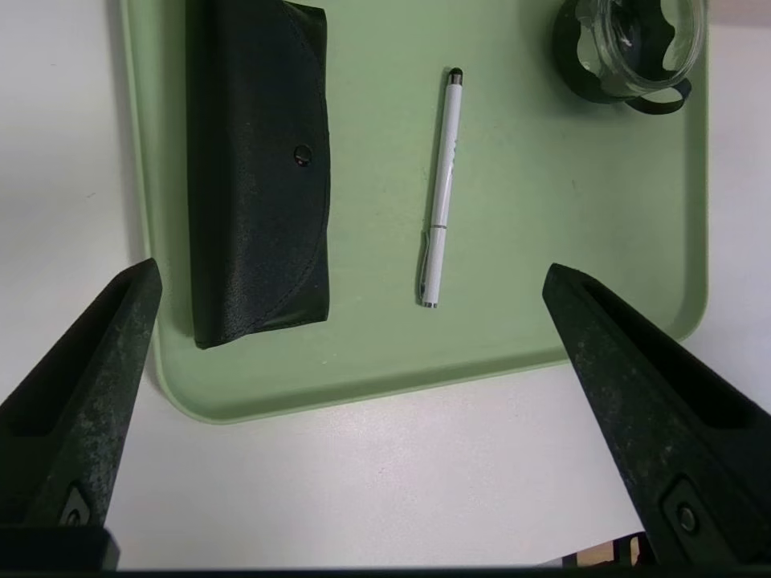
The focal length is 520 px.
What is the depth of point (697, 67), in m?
0.364
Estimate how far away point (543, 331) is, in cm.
33.5
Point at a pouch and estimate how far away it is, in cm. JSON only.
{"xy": [259, 177], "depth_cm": 23.1}
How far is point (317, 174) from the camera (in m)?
0.249
